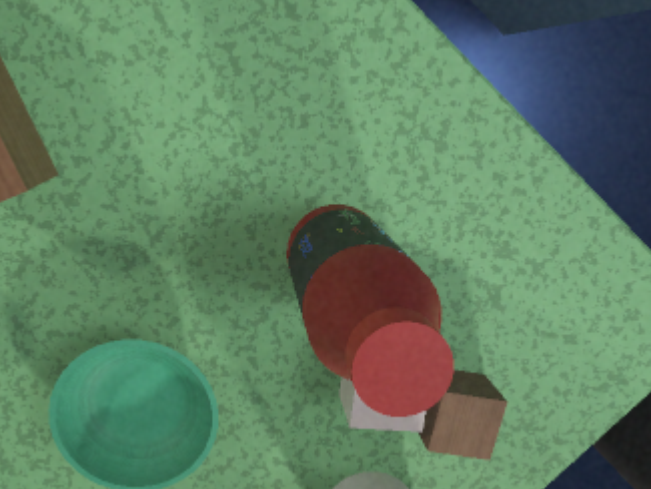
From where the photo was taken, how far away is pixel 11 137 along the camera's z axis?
0.270m

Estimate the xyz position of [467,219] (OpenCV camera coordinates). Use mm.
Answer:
(69, -12, 343)

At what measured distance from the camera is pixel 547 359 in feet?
1.201

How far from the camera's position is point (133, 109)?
31.1cm

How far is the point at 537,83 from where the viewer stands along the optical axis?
48.15 inches

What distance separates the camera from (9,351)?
329 mm

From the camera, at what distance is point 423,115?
1.078 ft

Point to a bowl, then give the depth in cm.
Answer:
(133,415), 34.0 cm

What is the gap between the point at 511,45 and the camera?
3.945 feet

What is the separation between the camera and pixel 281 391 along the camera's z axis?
35.2 centimetres

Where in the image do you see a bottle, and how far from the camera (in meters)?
[369, 311], 0.213 meters
